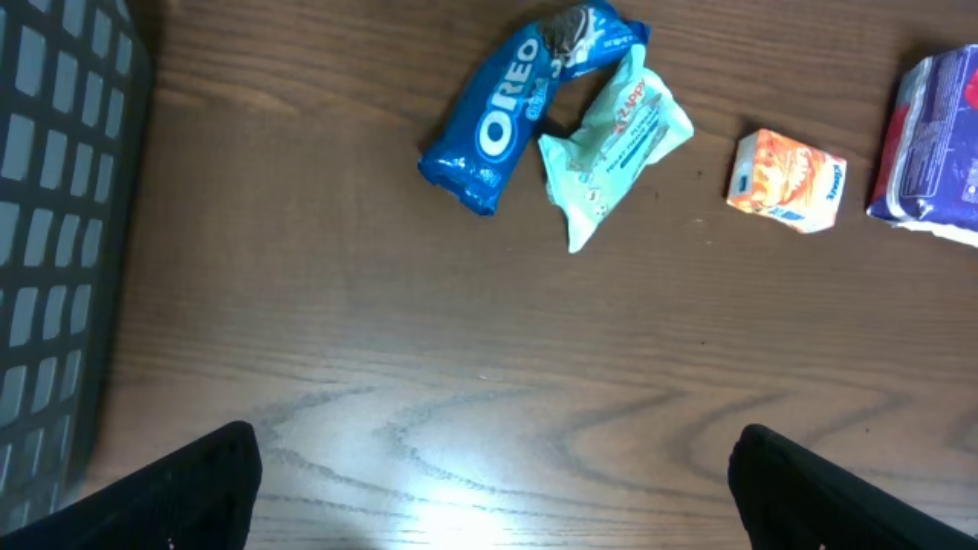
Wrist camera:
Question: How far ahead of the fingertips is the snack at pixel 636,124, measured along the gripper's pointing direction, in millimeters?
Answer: 253 mm.

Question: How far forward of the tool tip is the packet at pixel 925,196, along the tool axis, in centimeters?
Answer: 27.1 cm.

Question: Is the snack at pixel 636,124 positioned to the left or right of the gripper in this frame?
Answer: Right.

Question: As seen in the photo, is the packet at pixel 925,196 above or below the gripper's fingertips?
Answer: Above.

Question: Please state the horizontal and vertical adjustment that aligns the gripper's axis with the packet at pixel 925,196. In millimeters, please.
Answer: Right by 309 mm, down by 31 mm.

